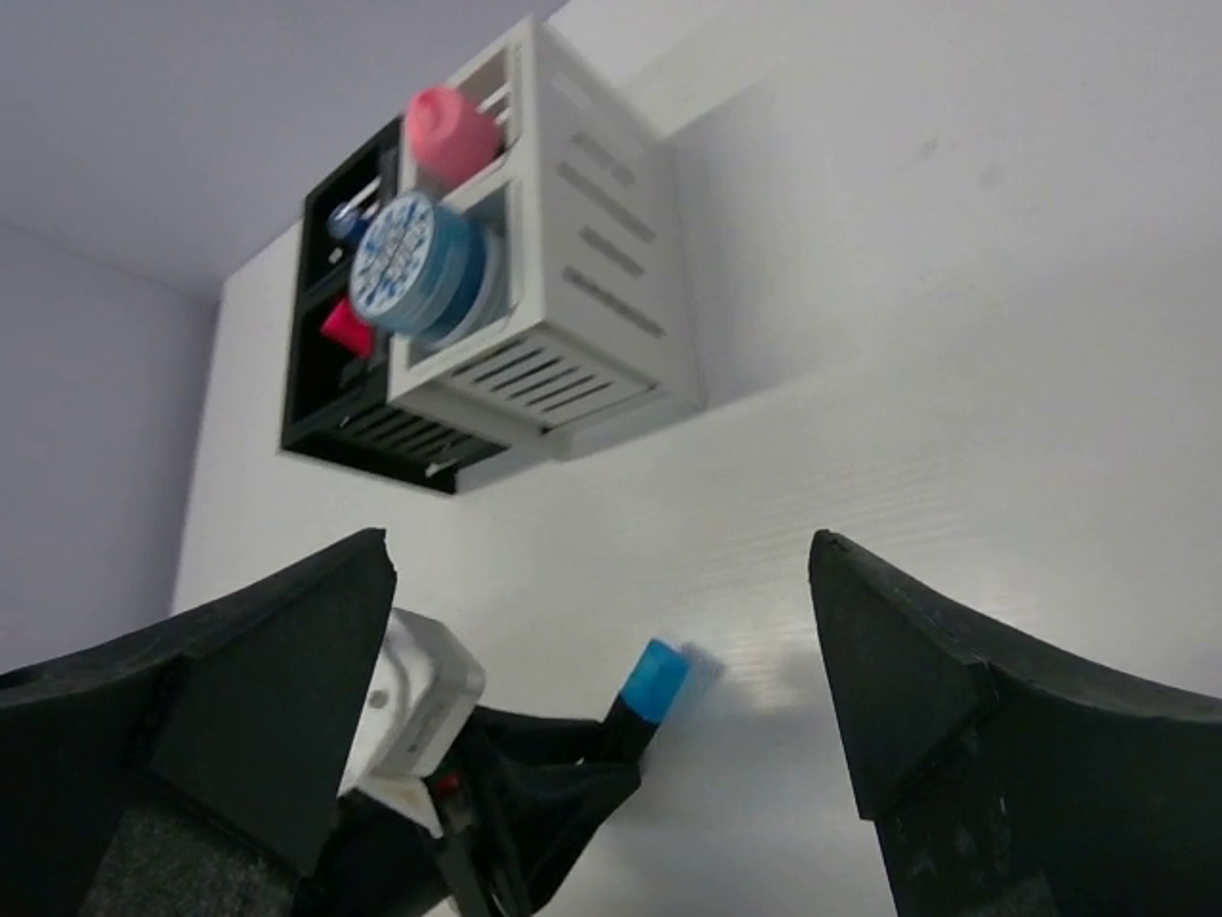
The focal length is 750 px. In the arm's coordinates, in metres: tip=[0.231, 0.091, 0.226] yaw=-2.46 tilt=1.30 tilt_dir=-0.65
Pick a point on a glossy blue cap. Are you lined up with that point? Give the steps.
Glossy blue cap: pixel (652, 688)
Going straight down, the gripper lands at: (952, 636)
Gap right in the picture ~ -0.134 m
Gap up in the picture ~ -0.019 m
Picture right, in the arm's axes = (cos(yaw), sin(yaw)) = (cos(-2.46), sin(-2.46)) = (-0.777, -0.630)
Picture up, in the arm's axes = (-sin(yaw), cos(yaw)) = (0.630, -0.777)
Move = gap right * picture right + gap up * picture up = -0.134 * (-0.777, -0.630) + (-0.019) * (0.630, -0.777) = (0.092, 0.099) m
Target = tip + move = (0.231, 0.091) + (0.092, 0.099) = (0.323, 0.190) m
Length of the move = sqrt(0.092**2 + 0.099**2) = 0.135 m
Lined up (within 0.02 m)? 0.135 >= 0.02, so no
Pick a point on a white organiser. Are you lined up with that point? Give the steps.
White organiser: pixel (592, 344)
Going straight down, the gripper lands at: (952, 636)
Gap right in the picture ~ -0.110 m
Gap up in the picture ~ 0.128 m
Picture right, in the arm's axes = (cos(yaw), sin(yaw)) = (cos(-2.46), sin(-2.46)) = (-0.777, -0.630)
Picture up, in the arm's axes = (-sin(yaw), cos(yaw)) = (0.630, -0.777)
Move = gap right * picture right + gap up * picture up = -0.110 * (-0.777, -0.630) + 0.128 * (0.630, -0.777) = (0.166, -0.030) m
Target = tip + move = (0.231, 0.091) + (0.166, -0.030) = (0.397, 0.061) m
Length of the move = sqrt(0.166**2 + (-0.030)**2) = 0.169 m
Lined up (within 0.02 m)? 0.169 >= 0.02, so no
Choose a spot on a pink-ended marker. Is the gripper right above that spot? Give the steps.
Pink-ended marker: pixel (451, 138)
Going straight down, the gripper lands at: (952, 636)
Gap right in the picture ~ -0.160 m
Gap up in the picture ~ 0.236 m
Picture right, in the arm's axes = (cos(yaw), sin(yaw)) = (cos(-2.46), sin(-2.46)) = (-0.777, -0.630)
Picture up, in the arm's axes = (-sin(yaw), cos(yaw)) = (0.630, -0.777)
Move = gap right * picture right + gap up * picture up = -0.160 * (-0.777, -0.630) + 0.236 * (0.630, -0.777) = (0.273, -0.083) m
Target = tip + move = (0.231, 0.091) + (0.273, -0.083) = (0.504, 0.008) m
Length of the move = sqrt(0.273**2 + (-0.083)**2) = 0.285 m
Lined up (within 0.02 m)? 0.285 >= 0.02, so no
